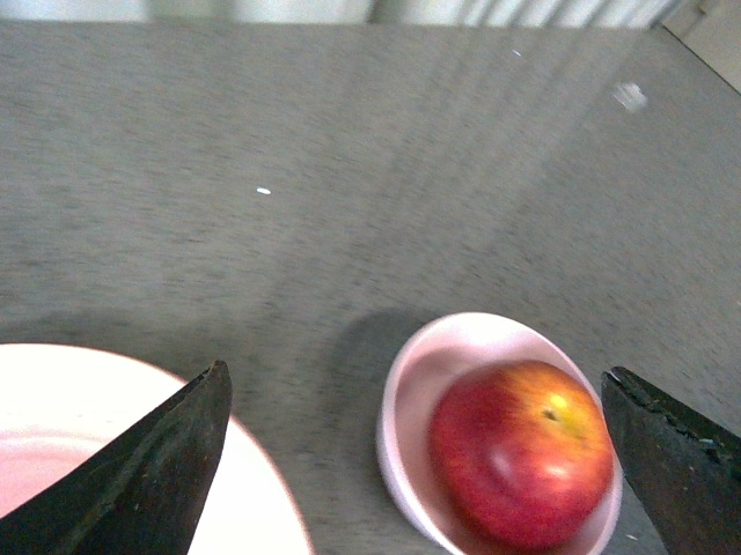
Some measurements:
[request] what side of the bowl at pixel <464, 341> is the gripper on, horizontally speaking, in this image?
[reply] left
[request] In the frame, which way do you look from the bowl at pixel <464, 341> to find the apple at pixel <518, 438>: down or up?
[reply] down
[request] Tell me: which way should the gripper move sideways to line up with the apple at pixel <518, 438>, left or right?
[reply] right
